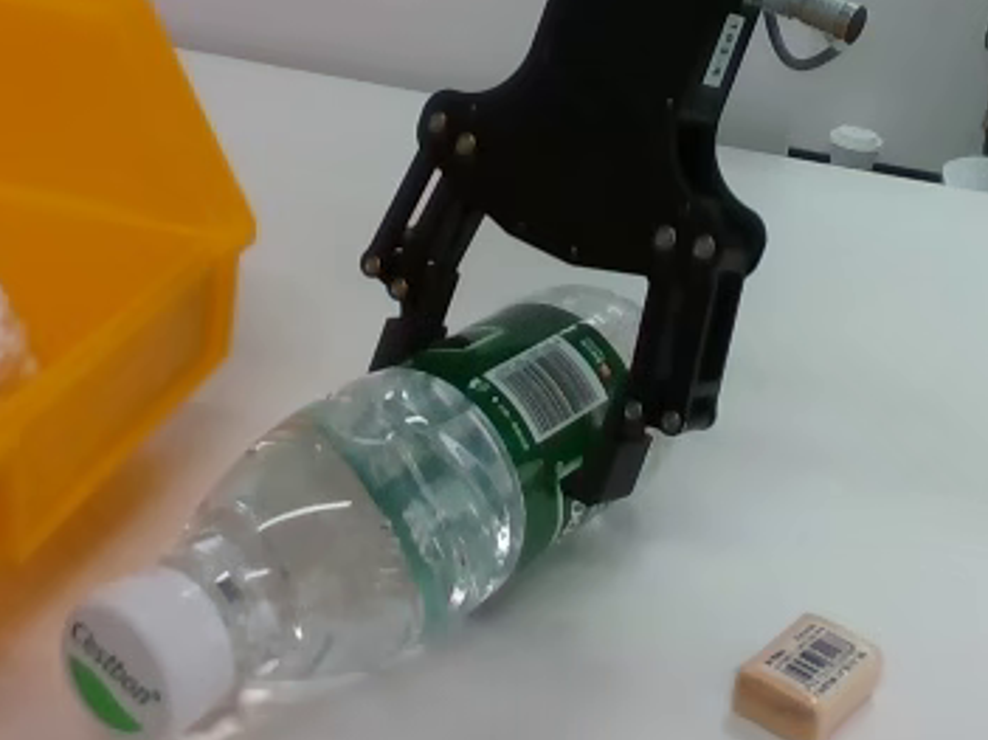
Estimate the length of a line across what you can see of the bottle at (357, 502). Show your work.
Real span ≈ 5.9 cm
Edges: (299, 409), (439, 633)
Span in pixels = √((439 − 299)² + (633 − 409)²) = 264 px
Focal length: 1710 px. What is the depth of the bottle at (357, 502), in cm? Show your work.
Depth = focal length × real span ÷ span in pixels = 1710 × 5.9 ÷ 264 = 38.2 cm
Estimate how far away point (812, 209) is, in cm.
69.6
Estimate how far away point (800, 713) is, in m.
0.379
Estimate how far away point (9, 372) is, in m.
0.425
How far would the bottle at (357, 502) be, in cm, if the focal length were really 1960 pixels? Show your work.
Depth = focal length × real span ÷ span in pixels = 1960 × 5.9 ÷ 264 = 43.8 cm
